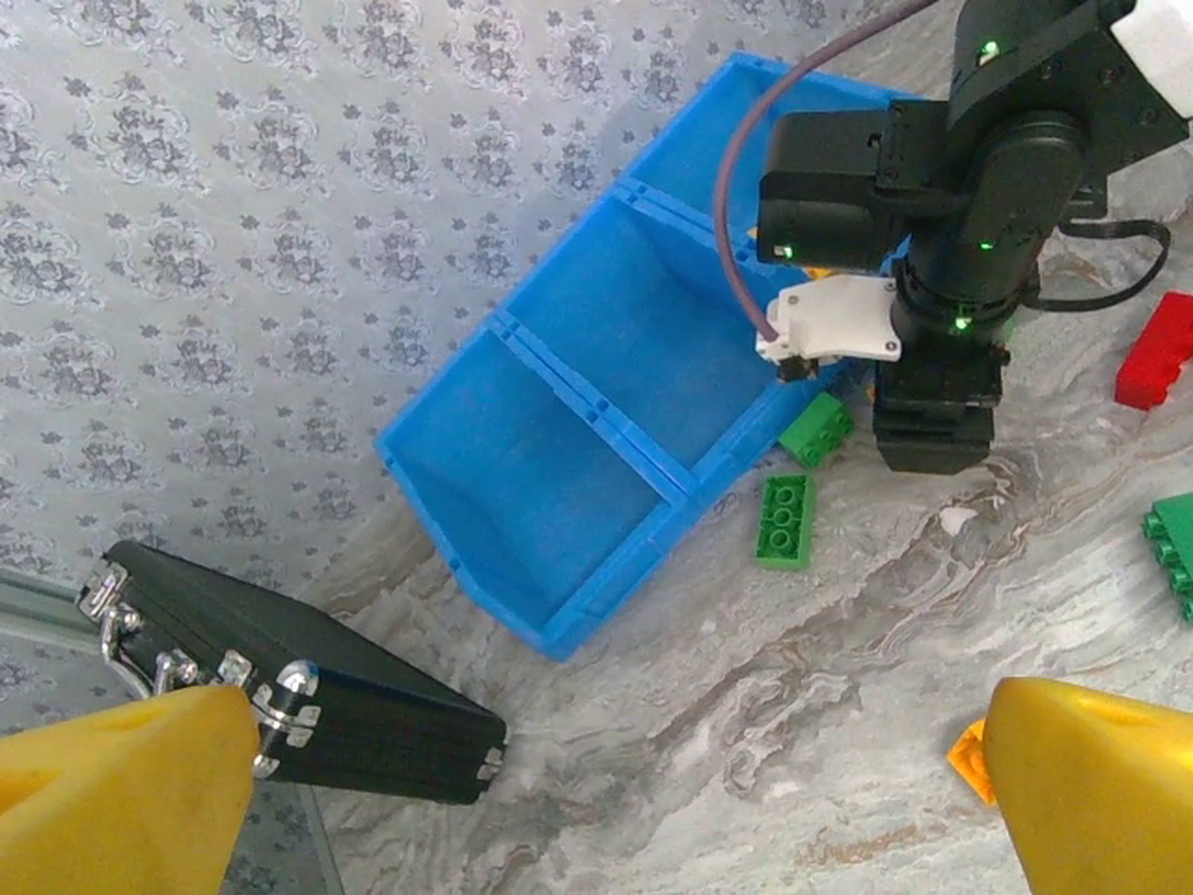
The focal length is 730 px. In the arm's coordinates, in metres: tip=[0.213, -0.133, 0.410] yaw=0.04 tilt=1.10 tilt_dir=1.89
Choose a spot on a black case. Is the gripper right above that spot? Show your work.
Black case: at (349, 716)
Where the gripper would land: (985, 878)
Gap right in the image ≈ -0.304 m
Gap up in the image ≈ 0.082 m
Image right, in the arm's axes = (cos(yaw), sin(yaw)) = (cos(0.04), sin(0.04)) = (0.999, 0.040)
Image up, in the arm's axes = (-sin(yaw), cos(yaw)) = (-0.040, 0.999)
Move = gap right × image right + gap up × image up = -0.304 × (0.999, 0.040) + 0.082 × (-0.040, 0.999) = (-0.307, 0.070) m
New position = tip + move = (0.213, -0.133) + (-0.307, 0.070) = (-0.094, -0.063) m
Length of the move = √((-0.307)² + 0.070²) = 0.315 m
Lined up (within 0.02 m)? 0.315 ≥ 0.02, so no
